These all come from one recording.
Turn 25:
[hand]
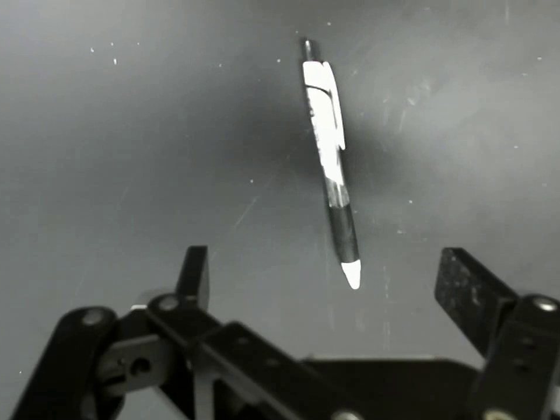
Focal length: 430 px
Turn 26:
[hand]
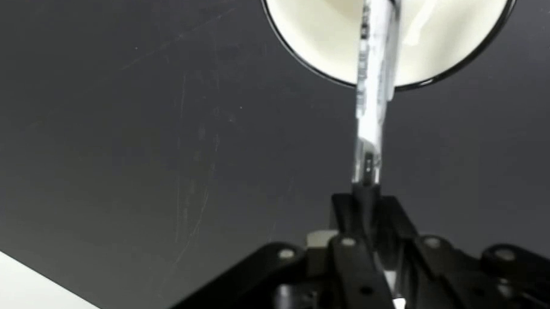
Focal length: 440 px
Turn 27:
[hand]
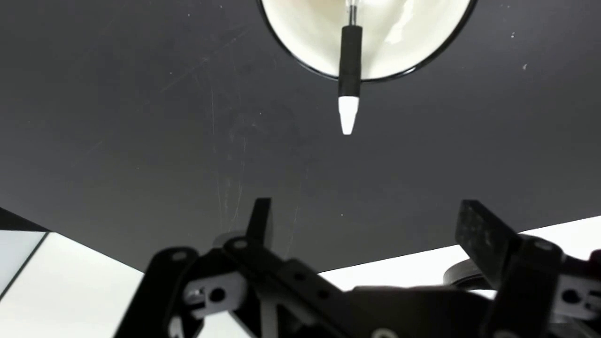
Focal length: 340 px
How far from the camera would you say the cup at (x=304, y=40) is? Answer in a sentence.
From the lens, the cup at (x=304, y=40) is about 0.179 meters away.
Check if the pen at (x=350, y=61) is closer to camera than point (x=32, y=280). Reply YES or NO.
YES
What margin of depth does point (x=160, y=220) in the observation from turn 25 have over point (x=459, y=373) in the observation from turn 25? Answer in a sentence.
Measured from the camera, point (x=160, y=220) in the observation from turn 25 sits behind point (x=459, y=373) in the observation from turn 25 by 0.157 meters.
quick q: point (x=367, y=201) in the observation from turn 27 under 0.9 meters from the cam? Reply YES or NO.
YES
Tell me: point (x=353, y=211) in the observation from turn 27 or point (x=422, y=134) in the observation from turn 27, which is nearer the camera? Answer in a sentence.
Depth-wise, of point (x=353, y=211) in the observation from turn 27 and point (x=422, y=134) in the observation from turn 27, the nearer is point (x=422, y=134) in the observation from turn 27.
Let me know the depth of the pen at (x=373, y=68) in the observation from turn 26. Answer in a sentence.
The scene depth at the pen at (x=373, y=68) in the observation from turn 26 is 0.146 meters.
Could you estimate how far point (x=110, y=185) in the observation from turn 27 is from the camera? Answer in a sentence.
The image puts point (x=110, y=185) in the observation from turn 27 at a depth of 0.497 meters.
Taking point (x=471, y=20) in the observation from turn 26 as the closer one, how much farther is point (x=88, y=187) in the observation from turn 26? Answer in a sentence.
With point (x=471, y=20) in the observation from turn 26 set to zero depth, point (x=88, y=187) in the observation from turn 26 sits at 0.339 meters.
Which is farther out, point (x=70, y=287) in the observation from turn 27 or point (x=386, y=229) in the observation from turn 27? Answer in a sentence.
Between point (x=70, y=287) in the observation from turn 27 and point (x=386, y=229) in the observation from turn 27, the object deeper in the scene is point (x=70, y=287) in the observation from turn 27.
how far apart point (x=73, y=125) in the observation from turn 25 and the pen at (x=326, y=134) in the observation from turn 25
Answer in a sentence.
The real-world distance between point (x=73, y=125) in the observation from turn 25 and the pen at (x=326, y=134) in the observation from turn 25 is approximately 0.139 meters.
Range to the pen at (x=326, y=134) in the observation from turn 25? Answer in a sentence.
In camera coordinates, the pen at (x=326, y=134) in the observation from turn 25 has a depth of 0.227 meters.
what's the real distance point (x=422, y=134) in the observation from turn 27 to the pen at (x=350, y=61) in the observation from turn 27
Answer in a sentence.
Point (x=422, y=134) in the observation from turn 27 and the pen at (x=350, y=61) in the observation from turn 27 are 0.183 meters apart.
